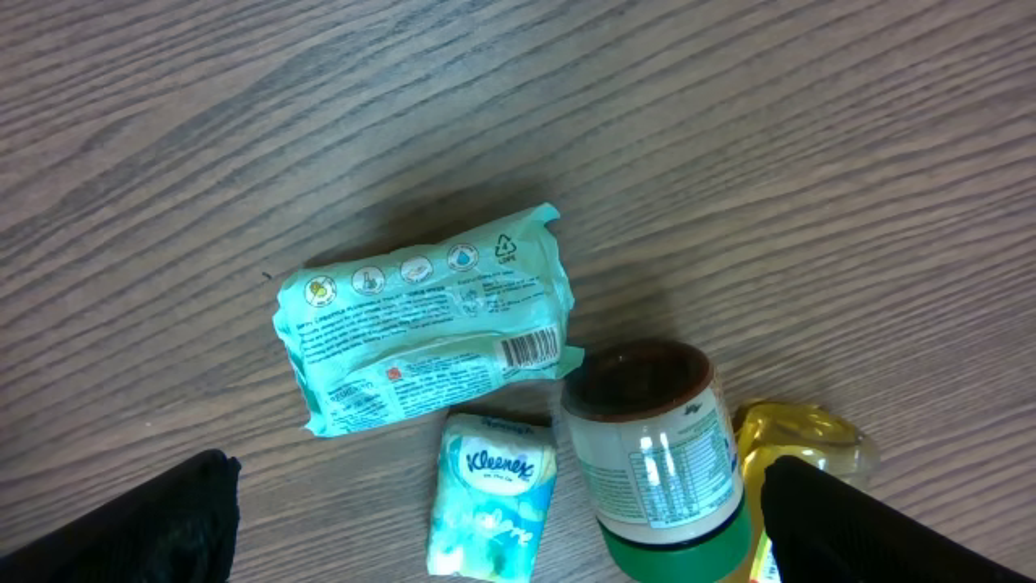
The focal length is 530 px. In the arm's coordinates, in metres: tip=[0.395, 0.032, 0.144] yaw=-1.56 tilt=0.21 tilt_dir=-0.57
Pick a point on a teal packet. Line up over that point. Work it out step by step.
Teal packet: at (423, 324)
Going straight down, the gripper lands at: (479, 296)
Error right in the picture ~ -0.023 m
Error up in the picture ~ -0.012 m
Picture right, in the arm's axes = (cos(yaw), sin(yaw)) = (cos(-1.56), sin(-1.56)) = (0.011, -1.000)
Picture up, in the arm's axes = (-sin(yaw), cos(yaw)) = (1.000, 0.011)
Move = error right * picture right + error up * picture up = -0.023 * (0.011, -1.000) + (-0.012) * (1.000, 0.011) = (-0.012, 0.023) m
New position = tip + move = (0.395, 0.032) + (-0.012, 0.023) = (0.383, 0.055) m
Distance to move = sqrt((-0.012)**2 + 0.023**2) = 0.026 m
Lined up to begin with (within 0.02 m)? 0.026 >= 0.02, so no
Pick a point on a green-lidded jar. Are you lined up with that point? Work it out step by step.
Green-lidded jar: at (641, 402)
Going straight down, the gripper lands at: (479, 296)
Error right in the picture ~ 0.061 m
Error up in the picture ~ -0.035 m
Picture right, in the arm's axes = (cos(yaw), sin(yaw)) = (cos(-1.56), sin(-1.56)) = (0.011, -1.000)
Picture up, in the arm's axes = (-sin(yaw), cos(yaw)) = (1.000, 0.011)
Move = error right * picture right + error up * picture up = 0.061 * (0.011, -1.000) + (-0.035) * (1.000, 0.011) = (-0.034, -0.061) m
New position = tip + move = (0.395, 0.032) + (-0.034, -0.061) = (0.361, -0.029) m
Distance to move = sqrt((-0.034)**2 + (-0.061)**2) = 0.070 m
Lined up (within 0.02 m)? 0.070 >= 0.02, so no
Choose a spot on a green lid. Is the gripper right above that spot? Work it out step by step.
Green lid: at (692, 557)
Going straight down, the gripper lands at: (479, 296)
Error right in the picture ~ 0.081 m
Error up in the picture ~ -0.097 m
Picture right, in the arm's axes = (cos(yaw), sin(yaw)) = (cos(-1.56), sin(-1.56)) = (0.011, -1.000)
Picture up, in the arm's axes = (-sin(yaw), cos(yaw)) = (1.000, 0.011)
Move = error right * picture right + error up * picture up = 0.081 * (0.011, -1.000) + (-0.097) * (1.000, 0.011) = (-0.096, -0.082) m
New position = tip + move = (0.395, 0.032) + (-0.096, -0.082) = (0.299, -0.050) m
Distance to move = sqrt((-0.096)**2 + (-0.082)**2) = 0.126 m
Lined up (within 0.02 m)? 0.126 >= 0.02, so no
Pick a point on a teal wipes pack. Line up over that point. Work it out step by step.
Teal wipes pack: at (497, 463)
Going straight down, the gripper lands at: (479, 296)
Error right in the picture ~ 0.007 m
Error up in the picture ~ -0.075 m
Picture right, in the arm's axes = (cos(yaw), sin(yaw)) = (cos(-1.56), sin(-1.56)) = (0.011, -1.000)
Picture up, in the arm's axes = (-sin(yaw), cos(yaw)) = (1.000, 0.011)
Move = error right * picture right + error up * picture up = 0.007 * (0.011, -1.000) + (-0.075) * (1.000, 0.011) = (-0.075, -0.008) m
New position = tip + move = (0.395, 0.032) + (-0.075, -0.008) = (0.320, 0.024) m
Distance to move = sqrt((-0.075)**2 + (-0.008)**2) = 0.075 m
Lined up to begin with (within 0.02 m)? 0.075 >= 0.02, so no
